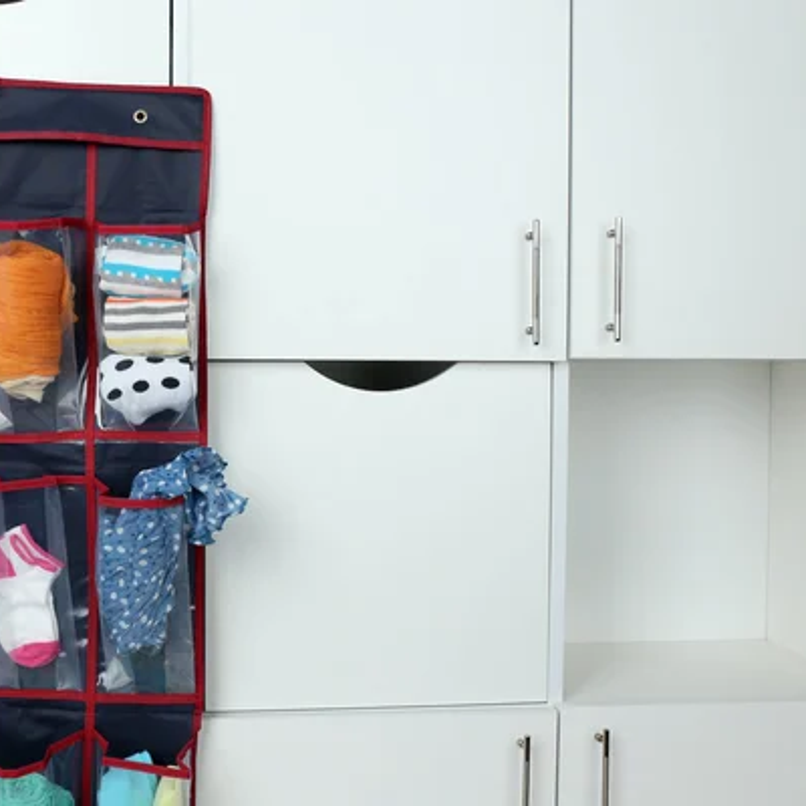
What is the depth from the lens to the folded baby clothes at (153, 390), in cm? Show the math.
Edges: (98, 389), (196, 389)
Actual size across the line of sight ≈ 14.2 cm
Apparent size = 196 - 98 = 98 px
Focal length ≈ 990 px
Depth = focal length · actual size / apparent size = 990 · 14.2 / 98 = 143.4 cm
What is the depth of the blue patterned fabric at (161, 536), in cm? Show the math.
Edges: (211, 448), (103, 629)
Actual size across the line of sight ≈ 30.3 cm
Apparent size = √((211 - 103)² + (629 - 448)²) = 211 px
Depth = focal length · actual size / apparent size = 990 · 30.3 / 211 = 142.2 cm
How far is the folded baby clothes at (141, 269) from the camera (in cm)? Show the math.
Edges: (97, 265), (197, 265)
Actual size across the line of sight ≈ 14.4 cm
Apparent size = 197 - 97 = 100 px
Depth = focal length · actual size / apparent size = 990 · 14.4 / 100 = 142.6 cm
